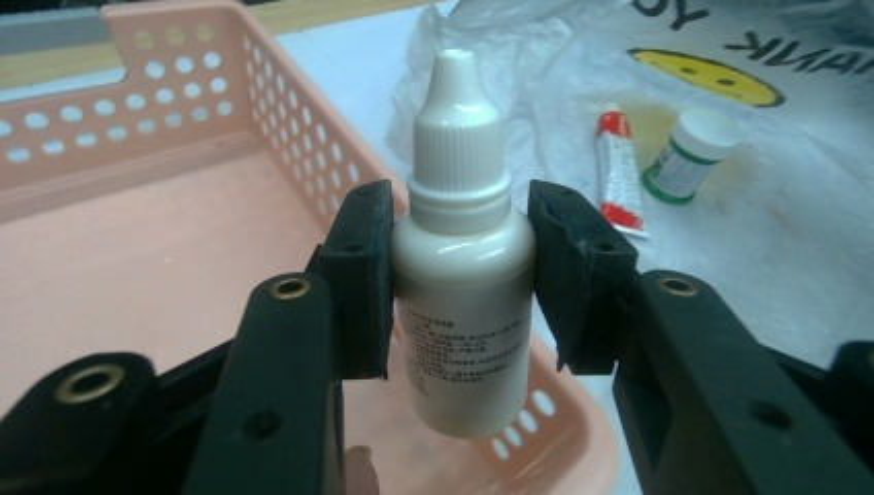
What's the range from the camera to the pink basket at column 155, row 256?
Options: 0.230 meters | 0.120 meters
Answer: 0.230 meters
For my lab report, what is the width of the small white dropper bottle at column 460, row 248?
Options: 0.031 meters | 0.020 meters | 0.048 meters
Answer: 0.031 meters
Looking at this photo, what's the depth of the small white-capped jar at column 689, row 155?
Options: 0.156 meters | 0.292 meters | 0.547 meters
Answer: 0.292 meters
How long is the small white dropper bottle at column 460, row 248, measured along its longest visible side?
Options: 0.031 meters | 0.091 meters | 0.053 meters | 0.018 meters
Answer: 0.091 meters
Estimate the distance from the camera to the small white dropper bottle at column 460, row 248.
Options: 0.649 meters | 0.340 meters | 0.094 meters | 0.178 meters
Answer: 0.094 meters
